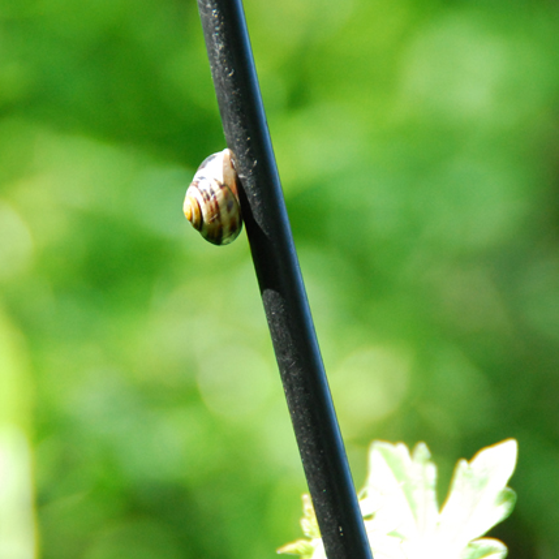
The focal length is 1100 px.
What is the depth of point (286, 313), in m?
0.189
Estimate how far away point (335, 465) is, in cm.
19.2
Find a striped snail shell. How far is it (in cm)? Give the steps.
Location: (215, 200)
Opposite edges: (215, 154), (215, 244)
Apparent size = 244 − 154 = 90 px
True size ≈ 1.8 cm
Distance = focal length × true size ÷ apparent size = 1100 × 1.8 ÷ 90 = 22.0 cm
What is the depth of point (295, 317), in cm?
19.0
